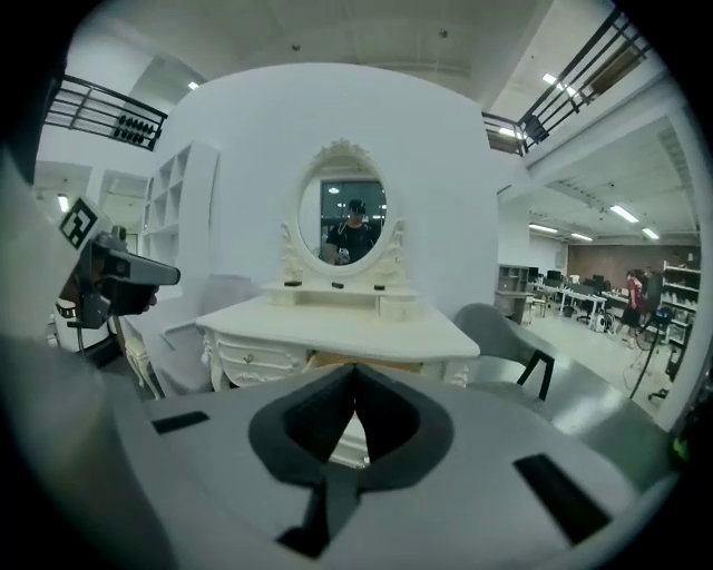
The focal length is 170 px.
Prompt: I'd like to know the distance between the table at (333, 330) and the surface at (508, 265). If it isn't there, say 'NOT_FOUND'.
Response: 409.7 centimeters

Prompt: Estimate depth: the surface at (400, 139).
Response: 69.9 centimeters

